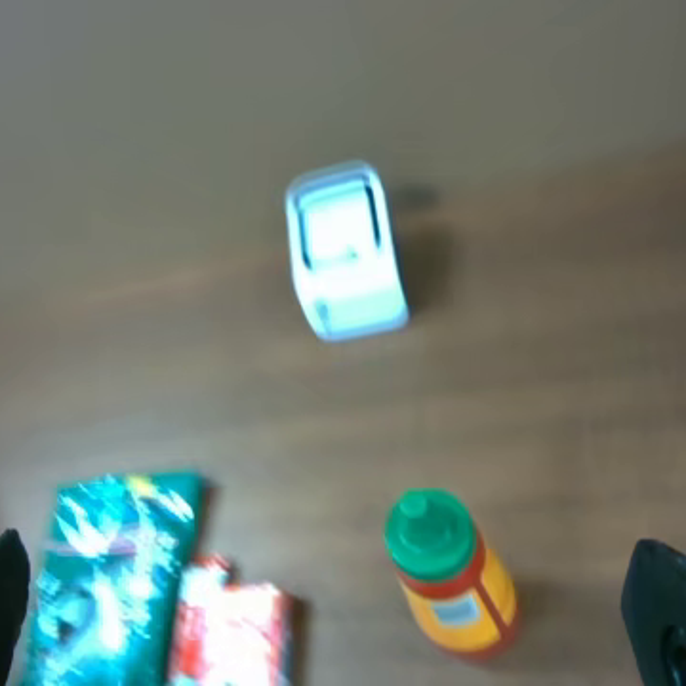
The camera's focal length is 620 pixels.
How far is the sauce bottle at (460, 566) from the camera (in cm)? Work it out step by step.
True size ≈ 4.7 cm
Edges: (409, 599), (489, 549)
Apparent size = √((489 − 409)² + (599 − 549)²) = 94 px
Depth = focal length × true size ÷ apparent size = 620 × 4.7 ÷ 94 = 31.0 cm
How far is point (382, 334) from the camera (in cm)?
55.5
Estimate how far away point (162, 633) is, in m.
0.436
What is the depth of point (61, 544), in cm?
50.3
